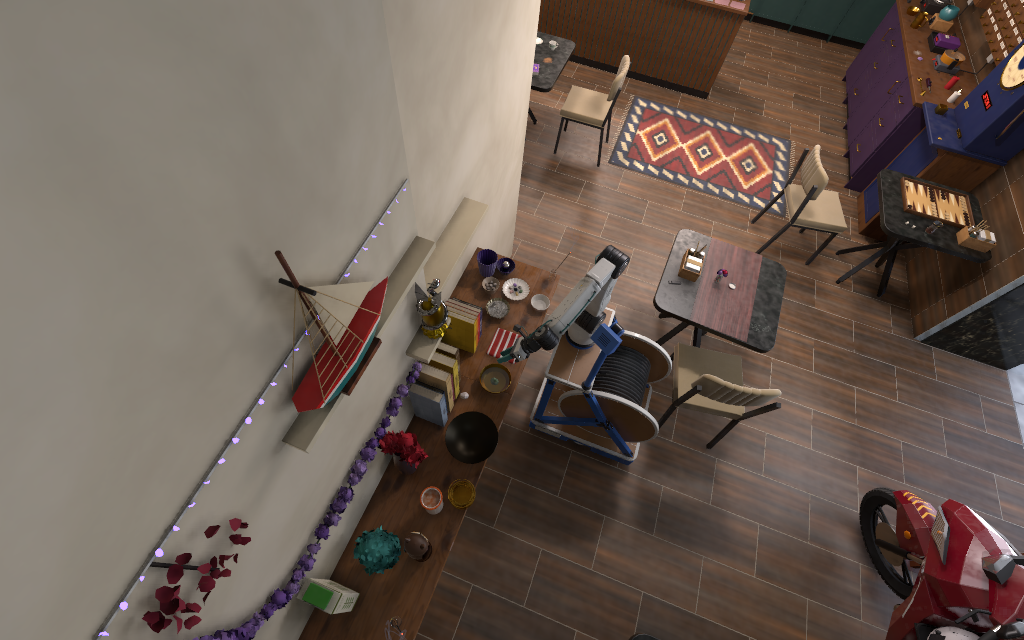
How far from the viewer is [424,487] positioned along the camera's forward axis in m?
1.906

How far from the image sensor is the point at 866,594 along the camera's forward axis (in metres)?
2.632

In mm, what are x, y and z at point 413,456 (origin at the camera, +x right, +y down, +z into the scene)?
(-362, 502, 1676)

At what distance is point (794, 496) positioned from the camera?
288.9 centimetres

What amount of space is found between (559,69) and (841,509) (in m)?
3.815

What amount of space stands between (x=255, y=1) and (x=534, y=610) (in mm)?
2779

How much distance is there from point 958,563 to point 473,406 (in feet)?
7.253

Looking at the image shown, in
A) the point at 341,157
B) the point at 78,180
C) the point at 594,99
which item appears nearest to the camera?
the point at 78,180

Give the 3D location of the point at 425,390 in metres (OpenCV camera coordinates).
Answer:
(-0.344, 0.281, 1.813)

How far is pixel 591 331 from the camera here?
86.87 inches

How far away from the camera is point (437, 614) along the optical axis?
243.3 centimetres

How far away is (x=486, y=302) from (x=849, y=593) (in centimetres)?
267.9

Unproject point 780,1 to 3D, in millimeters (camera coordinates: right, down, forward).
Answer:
(3362, -3988, 5703)

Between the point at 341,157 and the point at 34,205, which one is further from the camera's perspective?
the point at 341,157

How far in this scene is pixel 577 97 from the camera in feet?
13.437

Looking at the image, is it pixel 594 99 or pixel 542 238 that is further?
pixel 594 99

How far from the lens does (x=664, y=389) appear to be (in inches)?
126.17

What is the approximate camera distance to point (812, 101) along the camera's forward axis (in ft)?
16.984

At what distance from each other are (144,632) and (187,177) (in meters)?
0.811

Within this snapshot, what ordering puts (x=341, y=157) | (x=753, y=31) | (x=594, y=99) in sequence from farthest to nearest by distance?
(x=753, y=31)
(x=594, y=99)
(x=341, y=157)

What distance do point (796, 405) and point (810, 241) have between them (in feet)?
5.486

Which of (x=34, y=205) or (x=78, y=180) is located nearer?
(x=34, y=205)

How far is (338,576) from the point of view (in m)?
1.721
